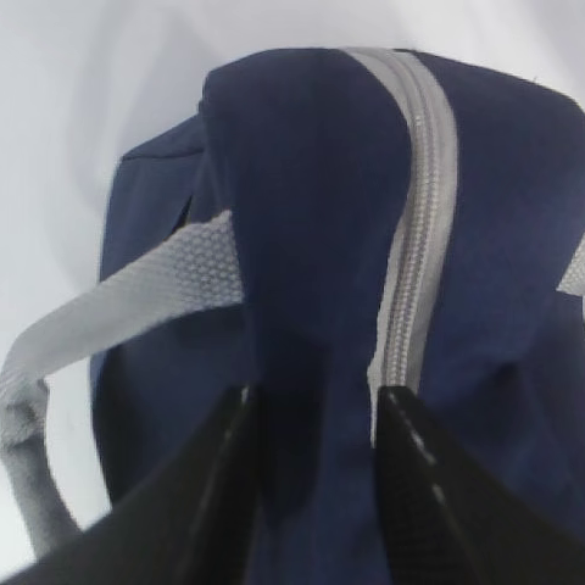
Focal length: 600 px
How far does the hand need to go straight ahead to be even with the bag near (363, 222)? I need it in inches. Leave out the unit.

0.9

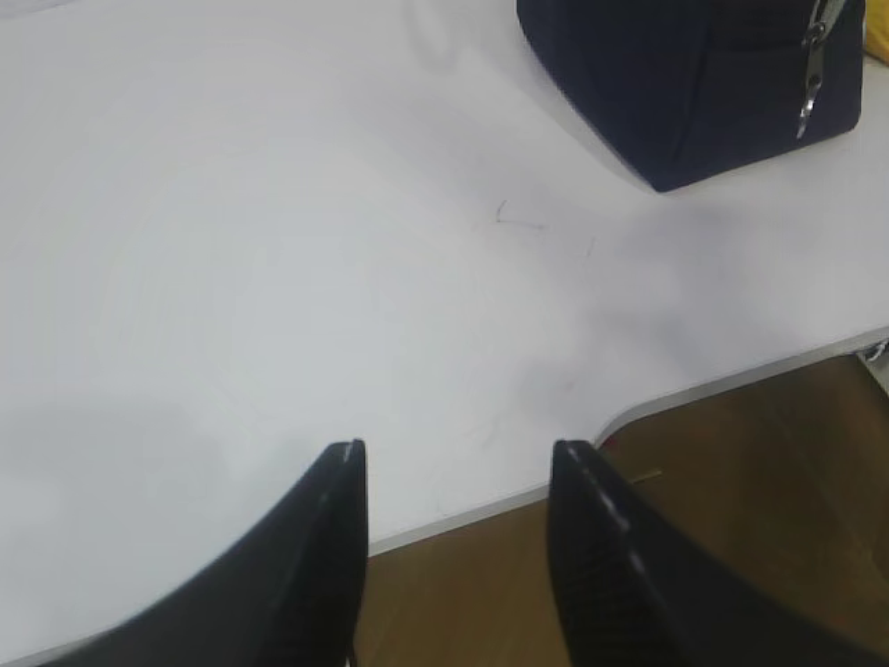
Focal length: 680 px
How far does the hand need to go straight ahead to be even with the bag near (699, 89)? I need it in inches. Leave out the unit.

11.9

